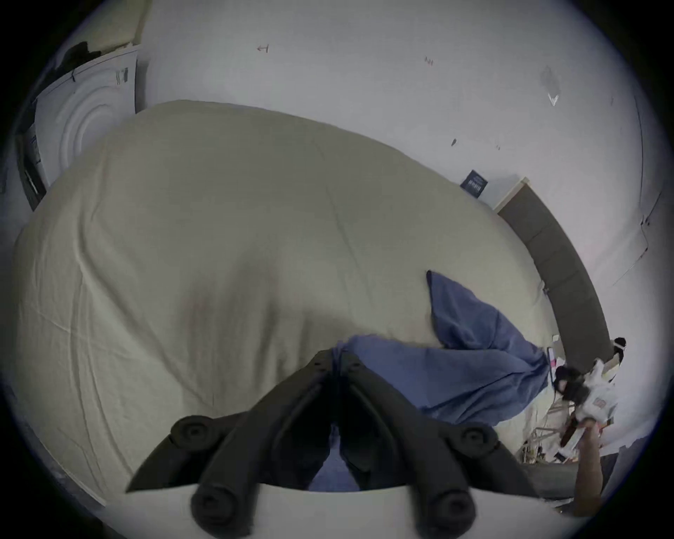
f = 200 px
Depth-wise, how much farther is point <445, 135> than point <421, 275>? Point <445, 135> sits 0.409m further back.
How far back from the lens is point <490, 285>? About 0.439m from the camera.
Assess if point <271, 259> is at a larger distance from the camera than point <185, 329>. Yes.
What distance separates point <335, 276> from the camera? It's roughly 0.268m from the lens.
